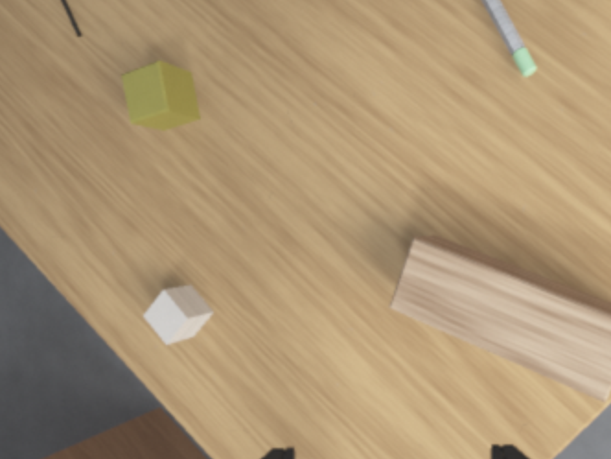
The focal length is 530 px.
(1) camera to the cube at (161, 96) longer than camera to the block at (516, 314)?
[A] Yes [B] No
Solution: A
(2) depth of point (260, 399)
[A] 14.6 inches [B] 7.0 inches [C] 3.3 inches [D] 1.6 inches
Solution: A
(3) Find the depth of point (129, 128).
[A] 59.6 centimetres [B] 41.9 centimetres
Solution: B
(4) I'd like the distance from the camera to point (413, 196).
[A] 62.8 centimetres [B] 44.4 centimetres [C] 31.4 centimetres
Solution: C
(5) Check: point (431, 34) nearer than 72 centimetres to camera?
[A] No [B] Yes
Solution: B
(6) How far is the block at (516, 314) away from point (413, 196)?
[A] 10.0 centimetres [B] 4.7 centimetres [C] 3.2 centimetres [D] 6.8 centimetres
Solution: A
